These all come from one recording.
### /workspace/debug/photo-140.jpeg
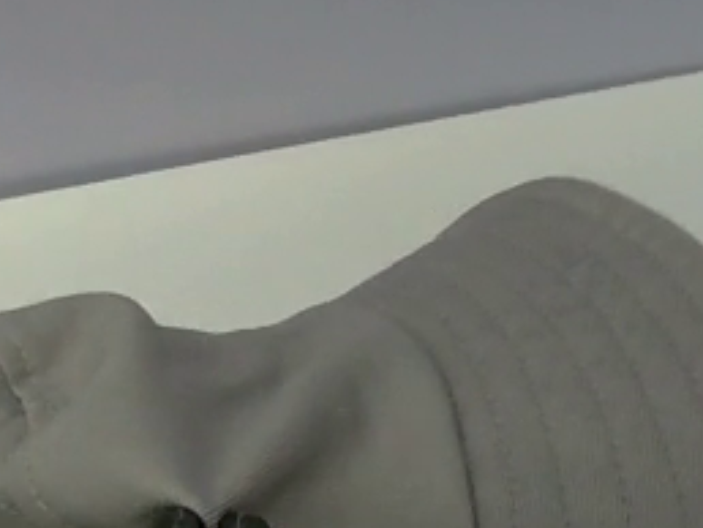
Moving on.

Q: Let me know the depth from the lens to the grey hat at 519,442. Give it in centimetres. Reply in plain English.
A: The distance between the lens and the grey hat at 519,442 is 18.2 cm.
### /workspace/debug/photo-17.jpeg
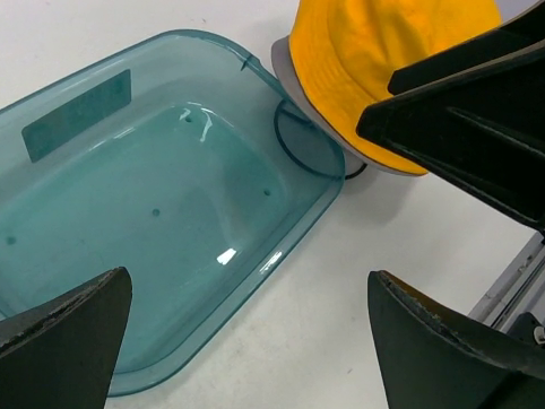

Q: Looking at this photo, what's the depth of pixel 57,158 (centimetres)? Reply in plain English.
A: The z-distance from the camera to pixel 57,158 is 43.1 cm.
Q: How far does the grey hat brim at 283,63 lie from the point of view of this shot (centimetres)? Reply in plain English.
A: From the lens, the grey hat brim at 283,63 is about 46.8 cm away.
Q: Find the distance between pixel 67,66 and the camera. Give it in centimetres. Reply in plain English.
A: The depth of pixel 67,66 is 50.4 cm.
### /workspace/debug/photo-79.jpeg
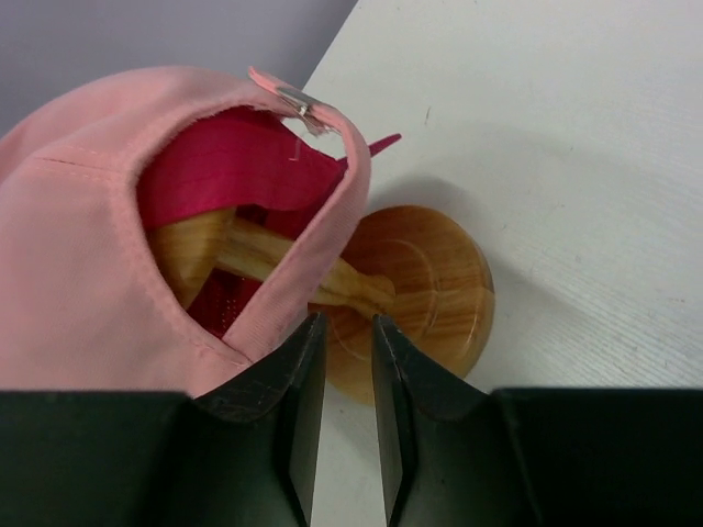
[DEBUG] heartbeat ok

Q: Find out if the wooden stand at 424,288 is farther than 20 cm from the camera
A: yes
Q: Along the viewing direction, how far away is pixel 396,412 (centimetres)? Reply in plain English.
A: The distance between the camera and pixel 396,412 comes out to 8.1 cm.
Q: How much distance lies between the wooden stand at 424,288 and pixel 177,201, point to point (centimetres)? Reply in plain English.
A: Going straight from the wooden stand at 424,288 to pixel 177,201 covers 19.3 cm.
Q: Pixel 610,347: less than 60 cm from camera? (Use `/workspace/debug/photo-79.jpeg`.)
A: yes
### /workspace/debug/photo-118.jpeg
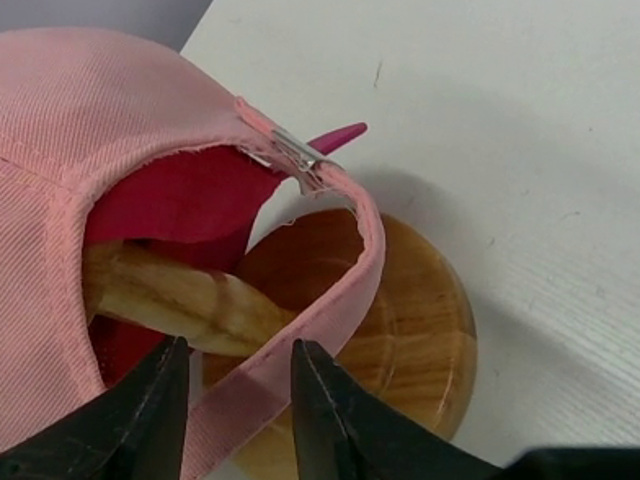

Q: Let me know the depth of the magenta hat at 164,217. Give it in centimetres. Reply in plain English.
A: The distance between the camera and the magenta hat at 164,217 comes out to 15.9 cm.
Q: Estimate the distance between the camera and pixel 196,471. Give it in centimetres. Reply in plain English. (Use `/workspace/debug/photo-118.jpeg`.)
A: Looking through the camera, pixel 196,471 is about 16.3 cm away.
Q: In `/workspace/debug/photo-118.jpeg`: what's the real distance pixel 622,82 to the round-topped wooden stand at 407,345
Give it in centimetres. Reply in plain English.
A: The estimated distance from the round-topped wooden stand at 407,345 to pixel 622,82 is 15.8 cm.
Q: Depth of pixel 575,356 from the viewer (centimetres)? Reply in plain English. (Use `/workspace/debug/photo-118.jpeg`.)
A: Along the camera's viewing axis, pixel 575,356 is 28.6 cm out.
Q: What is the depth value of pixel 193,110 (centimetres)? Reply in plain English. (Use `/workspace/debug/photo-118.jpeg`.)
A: The distance from the camera to pixel 193,110 is 16.8 cm.
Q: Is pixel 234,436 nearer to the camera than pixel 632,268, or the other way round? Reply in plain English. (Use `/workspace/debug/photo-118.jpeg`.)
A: Comparing pixel 632,268 and pixel 234,436, the smaller distance from the camera belongs to pixel 234,436.
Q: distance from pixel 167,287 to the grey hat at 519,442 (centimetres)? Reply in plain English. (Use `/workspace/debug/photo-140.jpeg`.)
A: The real-world distance between pixel 167,287 and the grey hat at 519,442 is approximately 49.8 cm.
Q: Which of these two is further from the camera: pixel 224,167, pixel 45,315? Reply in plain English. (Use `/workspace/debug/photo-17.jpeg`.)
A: Of the two, pixel 224,167 and pixel 45,315, the farther is pixel 224,167.
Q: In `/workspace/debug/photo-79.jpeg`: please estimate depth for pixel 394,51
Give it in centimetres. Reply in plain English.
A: Pixel 394,51 appears at a camera distance of 42.9 cm.
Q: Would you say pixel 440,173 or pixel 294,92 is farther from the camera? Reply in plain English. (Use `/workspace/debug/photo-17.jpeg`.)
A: Of pixel 440,173 and pixel 294,92, the one with the larger depth is pixel 294,92.
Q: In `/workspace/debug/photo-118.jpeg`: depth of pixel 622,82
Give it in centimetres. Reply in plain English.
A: From where the picture was taken, pixel 622,82 is about 31.7 cm away.
